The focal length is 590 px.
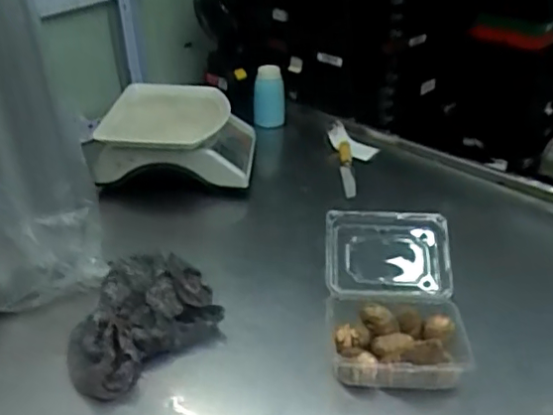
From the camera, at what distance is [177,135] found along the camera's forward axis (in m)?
1.130

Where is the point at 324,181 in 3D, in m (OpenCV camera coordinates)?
(0.089, -0.048, 1.081)

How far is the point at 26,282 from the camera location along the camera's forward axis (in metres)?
0.775

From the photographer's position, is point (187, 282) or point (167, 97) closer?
point (187, 282)

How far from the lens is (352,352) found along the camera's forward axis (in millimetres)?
714

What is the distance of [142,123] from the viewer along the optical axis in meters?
1.130

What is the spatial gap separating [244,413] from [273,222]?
15.82 inches

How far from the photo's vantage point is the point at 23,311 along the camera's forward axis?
31.79 inches

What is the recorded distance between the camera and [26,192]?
766 mm

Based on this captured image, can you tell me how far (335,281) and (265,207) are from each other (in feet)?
1.026

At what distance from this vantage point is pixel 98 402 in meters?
0.680

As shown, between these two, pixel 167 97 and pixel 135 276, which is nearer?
pixel 135 276

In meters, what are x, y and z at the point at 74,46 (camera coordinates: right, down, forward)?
(-0.483, -0.386, 1.406)

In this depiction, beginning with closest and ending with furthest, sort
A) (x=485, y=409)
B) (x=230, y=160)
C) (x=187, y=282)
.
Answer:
(x=485, y=409) → (x=187, y=282) → (x=230, y=160)

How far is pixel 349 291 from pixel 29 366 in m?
0.422

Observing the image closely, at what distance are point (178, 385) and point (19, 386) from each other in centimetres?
19.0

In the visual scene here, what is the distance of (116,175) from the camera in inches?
40.04

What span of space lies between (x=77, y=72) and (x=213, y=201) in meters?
0.659

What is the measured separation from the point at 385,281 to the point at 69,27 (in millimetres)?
981

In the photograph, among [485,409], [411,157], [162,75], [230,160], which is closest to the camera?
[485,409]

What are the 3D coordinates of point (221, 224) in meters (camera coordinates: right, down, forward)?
(-0.100, 0.031, 1.066)

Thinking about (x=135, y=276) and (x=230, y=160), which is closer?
(x=135, y=276)

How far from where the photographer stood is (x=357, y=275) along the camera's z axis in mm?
811
